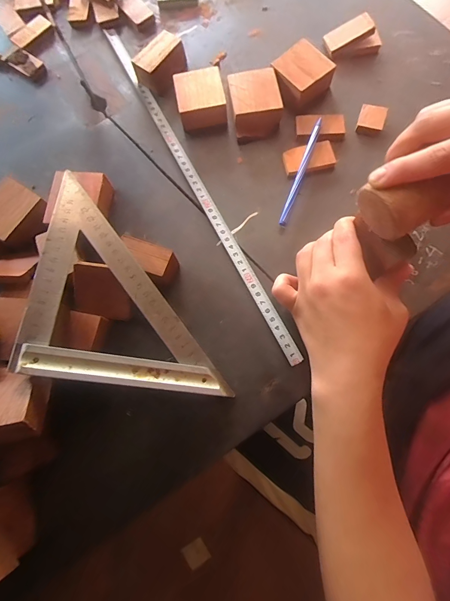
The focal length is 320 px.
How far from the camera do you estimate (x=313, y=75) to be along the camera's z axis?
0.366m

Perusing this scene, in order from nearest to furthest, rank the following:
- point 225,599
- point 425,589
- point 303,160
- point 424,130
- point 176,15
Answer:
point 424,130, point 425,589, point 303,160, point 176,15, point 225,599

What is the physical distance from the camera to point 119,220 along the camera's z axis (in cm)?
36.6

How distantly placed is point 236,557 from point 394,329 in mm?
1198

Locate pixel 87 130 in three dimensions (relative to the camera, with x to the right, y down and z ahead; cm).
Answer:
(-17.1, -21.1, 40.0)

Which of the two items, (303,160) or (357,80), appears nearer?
(303,160)

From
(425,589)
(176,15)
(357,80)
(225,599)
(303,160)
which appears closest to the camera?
(425,589)

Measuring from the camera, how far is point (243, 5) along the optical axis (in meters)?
0.439

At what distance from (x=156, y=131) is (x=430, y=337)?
1.533 ft

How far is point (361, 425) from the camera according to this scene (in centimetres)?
25.1

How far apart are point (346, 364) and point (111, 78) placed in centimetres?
44.6

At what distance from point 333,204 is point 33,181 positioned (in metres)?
0.350

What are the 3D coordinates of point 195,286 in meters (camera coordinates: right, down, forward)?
(-0.031, -0.014, 0.342)

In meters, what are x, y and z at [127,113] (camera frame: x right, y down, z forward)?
(-0.121, -0.232, 0.400)

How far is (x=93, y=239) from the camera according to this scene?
305 millimetres

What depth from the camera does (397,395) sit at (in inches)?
17.00

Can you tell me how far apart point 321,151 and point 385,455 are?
310 mm

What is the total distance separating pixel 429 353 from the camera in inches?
18.01

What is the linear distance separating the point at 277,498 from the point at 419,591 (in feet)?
0.592

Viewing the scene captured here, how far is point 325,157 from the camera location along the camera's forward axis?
36.2 centimetres

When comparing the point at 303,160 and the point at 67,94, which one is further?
the point at 67,94

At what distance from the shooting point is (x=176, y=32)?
0.434 m

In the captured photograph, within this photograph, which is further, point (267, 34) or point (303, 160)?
point (267, 34)
